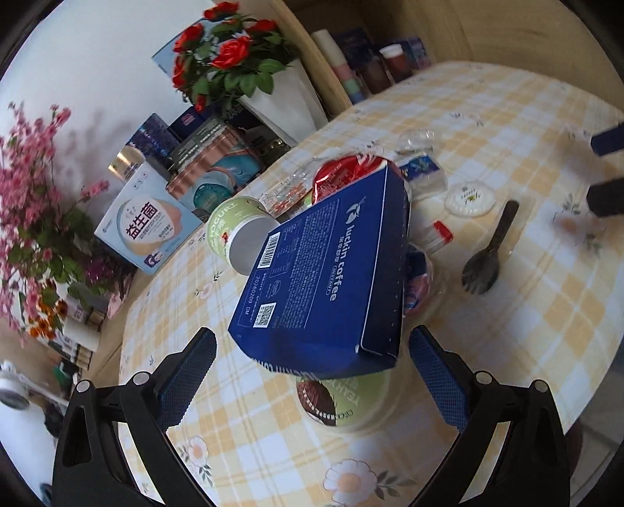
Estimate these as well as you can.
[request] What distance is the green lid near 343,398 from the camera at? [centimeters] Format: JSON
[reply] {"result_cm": 13.0}
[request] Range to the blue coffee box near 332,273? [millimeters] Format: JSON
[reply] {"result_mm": 131}
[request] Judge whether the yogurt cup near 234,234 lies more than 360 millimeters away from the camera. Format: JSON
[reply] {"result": false}
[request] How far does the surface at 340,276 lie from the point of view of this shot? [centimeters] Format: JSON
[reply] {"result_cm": 12.4}
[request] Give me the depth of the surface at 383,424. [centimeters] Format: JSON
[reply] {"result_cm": 12.9}
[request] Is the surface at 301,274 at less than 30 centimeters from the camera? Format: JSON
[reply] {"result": true}
